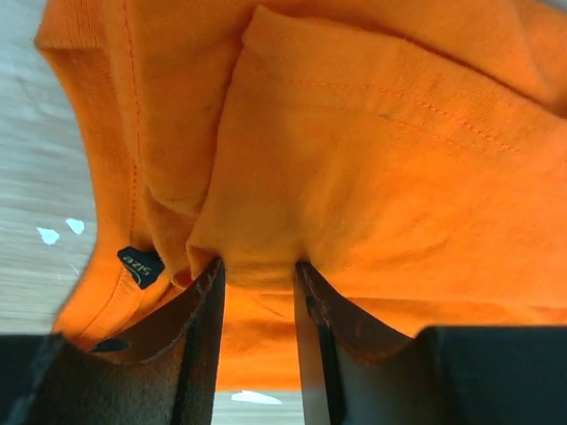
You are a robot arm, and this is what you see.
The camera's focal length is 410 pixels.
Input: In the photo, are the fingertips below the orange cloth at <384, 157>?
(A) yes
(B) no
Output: (A) yes
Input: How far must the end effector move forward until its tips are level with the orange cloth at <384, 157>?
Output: 0.018 meters.
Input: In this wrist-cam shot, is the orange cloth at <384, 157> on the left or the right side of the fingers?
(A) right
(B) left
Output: (A) right
